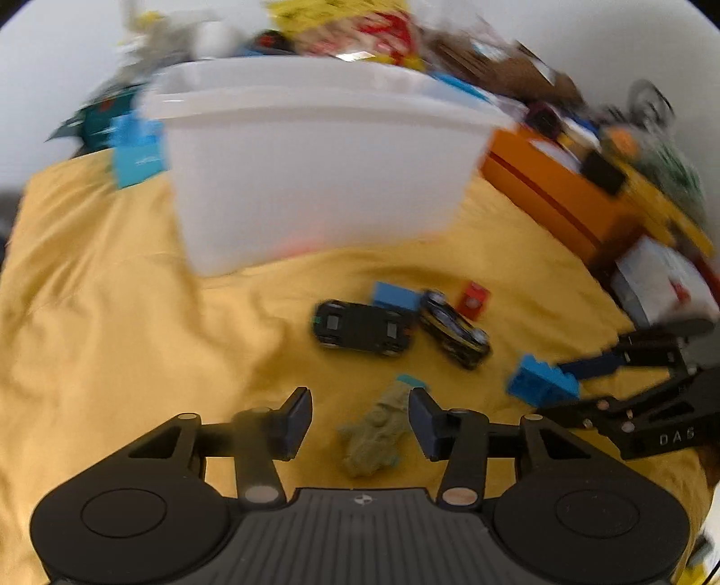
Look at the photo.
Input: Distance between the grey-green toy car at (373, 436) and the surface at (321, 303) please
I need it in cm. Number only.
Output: 9.3
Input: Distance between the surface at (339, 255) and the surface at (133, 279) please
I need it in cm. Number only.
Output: 16.3
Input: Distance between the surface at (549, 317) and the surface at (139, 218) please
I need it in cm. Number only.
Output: 38.9
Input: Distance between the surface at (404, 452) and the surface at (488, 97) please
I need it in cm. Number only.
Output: 48.2
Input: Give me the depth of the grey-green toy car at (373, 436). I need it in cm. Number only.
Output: 16.5
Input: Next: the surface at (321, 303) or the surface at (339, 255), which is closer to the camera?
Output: surface at (321, 303)
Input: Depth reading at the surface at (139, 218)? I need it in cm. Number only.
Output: 25.4
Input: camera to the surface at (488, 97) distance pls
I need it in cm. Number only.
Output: 38.7
